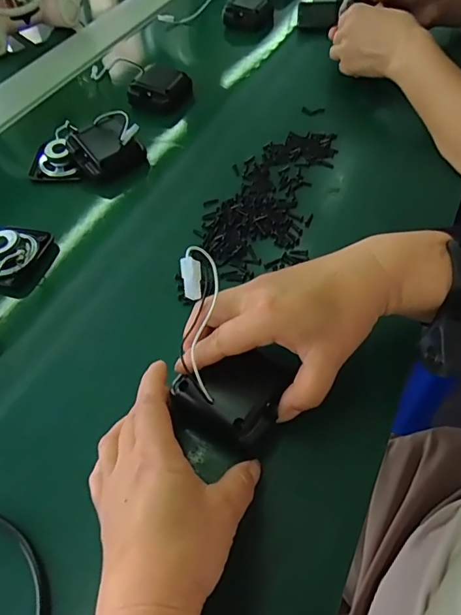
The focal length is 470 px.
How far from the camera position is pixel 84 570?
281 mm

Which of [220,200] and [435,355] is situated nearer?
[435,355]

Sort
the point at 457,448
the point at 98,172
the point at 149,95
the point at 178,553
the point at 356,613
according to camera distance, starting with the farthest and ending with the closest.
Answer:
1. the point at 149,95
2. the point at 98,172
3. the point at 457,448
4. the point at 356,613
5. the point at 178,553

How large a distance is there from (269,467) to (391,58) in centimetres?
45.6

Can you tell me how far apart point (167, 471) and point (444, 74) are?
1.520 ft

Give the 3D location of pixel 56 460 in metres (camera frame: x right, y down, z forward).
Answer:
(-0.124, 0.109, 0.334)

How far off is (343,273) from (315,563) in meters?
0.173

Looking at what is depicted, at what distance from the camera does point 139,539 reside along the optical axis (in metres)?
0.220

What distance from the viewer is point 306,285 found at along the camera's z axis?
0.284 meters

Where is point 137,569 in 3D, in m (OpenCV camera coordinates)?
(-0.042, 0.118, 0.211)

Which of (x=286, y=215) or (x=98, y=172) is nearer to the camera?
(x=286, y=215)

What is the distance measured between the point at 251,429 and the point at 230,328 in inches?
2.58

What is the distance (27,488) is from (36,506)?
0.015 metres

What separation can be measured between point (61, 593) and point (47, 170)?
42.7 centimetres

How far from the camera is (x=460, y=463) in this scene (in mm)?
446

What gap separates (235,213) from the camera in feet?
1.507

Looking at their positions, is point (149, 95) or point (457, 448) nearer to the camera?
point (457, 448)

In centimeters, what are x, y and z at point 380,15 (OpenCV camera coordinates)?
(16.6, -32.4, 52.2)

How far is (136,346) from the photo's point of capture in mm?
389

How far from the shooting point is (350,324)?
0.291 meters

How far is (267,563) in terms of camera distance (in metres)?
0.271

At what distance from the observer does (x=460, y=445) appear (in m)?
0.457

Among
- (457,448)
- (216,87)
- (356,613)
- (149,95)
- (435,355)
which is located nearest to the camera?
(435,355)
